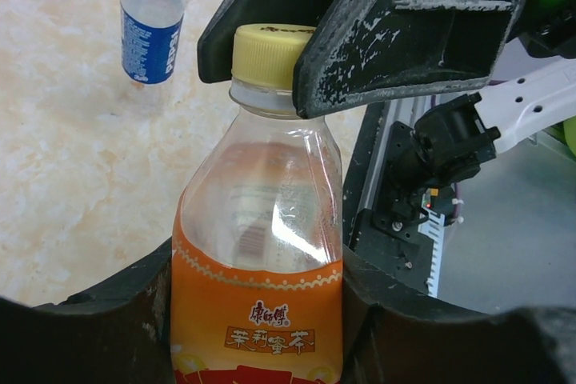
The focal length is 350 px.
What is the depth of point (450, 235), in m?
0.505
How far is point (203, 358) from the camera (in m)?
0.092
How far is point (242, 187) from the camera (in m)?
0.094
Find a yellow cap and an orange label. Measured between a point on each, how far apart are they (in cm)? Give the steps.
Yellow cap: pixel (268, 43), depth ~ 8.5 cm
Orange label: pixel (256, 319), depth ~ 8.8 cm
Difference in the image plane ~ 6.9 cm
Depth difference = 8.8 - 8.5 = 0.3 cm
Straight-line distance = sqrt(difference in the image plane**2 + depth difference**2) = sqrt(6.9**2 + 0.3**2) = 6.9 cm
